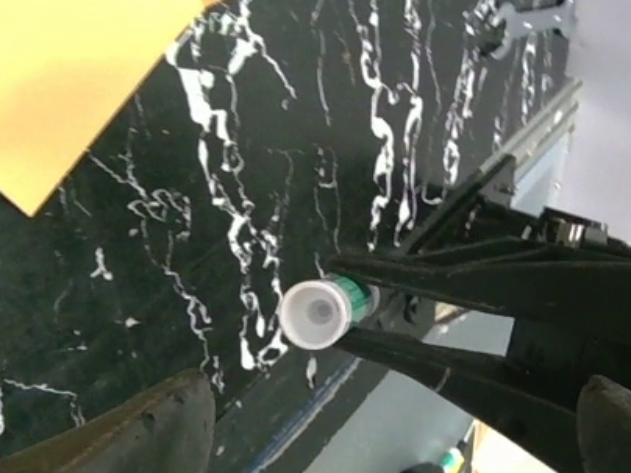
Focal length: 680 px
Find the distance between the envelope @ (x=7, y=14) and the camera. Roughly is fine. 21 cm.
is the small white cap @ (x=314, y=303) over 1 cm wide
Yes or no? Yes.
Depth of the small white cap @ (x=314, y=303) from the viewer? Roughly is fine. 19 cm.
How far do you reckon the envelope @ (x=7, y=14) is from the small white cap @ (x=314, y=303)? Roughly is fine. 13 cm.
